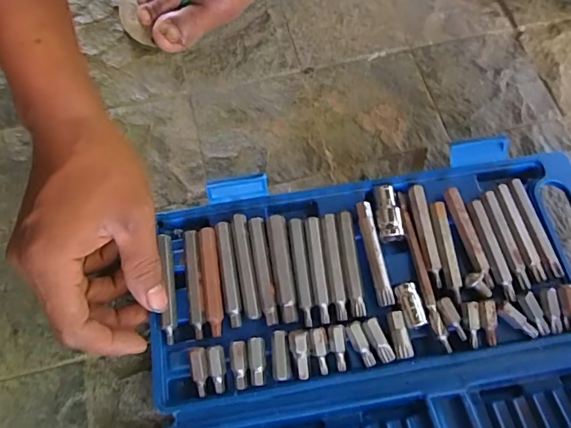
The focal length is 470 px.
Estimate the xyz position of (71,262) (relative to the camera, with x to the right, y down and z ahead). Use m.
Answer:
(-0.119, 0.027, 0.259)

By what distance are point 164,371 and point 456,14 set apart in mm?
401

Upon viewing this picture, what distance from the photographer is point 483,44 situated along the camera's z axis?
43.0cm

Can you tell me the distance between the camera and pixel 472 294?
0.310 metres

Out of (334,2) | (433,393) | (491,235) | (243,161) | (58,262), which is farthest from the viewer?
(334,2)

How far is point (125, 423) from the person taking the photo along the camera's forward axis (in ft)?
0.990

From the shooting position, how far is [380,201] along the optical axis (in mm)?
336

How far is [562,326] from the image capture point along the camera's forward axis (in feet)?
0.990

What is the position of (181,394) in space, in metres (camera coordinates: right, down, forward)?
(-0.067, 0.116, 0.299)

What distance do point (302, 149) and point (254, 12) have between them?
157 mm

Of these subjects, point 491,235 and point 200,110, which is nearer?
point 491,235

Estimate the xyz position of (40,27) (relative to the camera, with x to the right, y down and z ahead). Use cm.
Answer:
(-14.1, -10.8, 27.0)

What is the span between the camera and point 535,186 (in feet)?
1.129

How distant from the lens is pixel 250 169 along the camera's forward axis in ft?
1.247

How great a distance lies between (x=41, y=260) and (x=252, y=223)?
13.3cm

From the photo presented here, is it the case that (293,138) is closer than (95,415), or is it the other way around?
(95,415)

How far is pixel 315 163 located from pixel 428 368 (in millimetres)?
176

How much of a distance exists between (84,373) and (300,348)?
149mm

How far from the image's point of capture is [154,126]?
1.293 ft

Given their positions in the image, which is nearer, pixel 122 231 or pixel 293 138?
pixel 122 231

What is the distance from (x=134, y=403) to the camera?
307 mm

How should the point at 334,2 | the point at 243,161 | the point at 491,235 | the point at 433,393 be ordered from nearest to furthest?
the point at 433,393
the point at 491,235
the point at 243,161
the point at 334,2

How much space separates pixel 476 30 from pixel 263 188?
0.870 ft
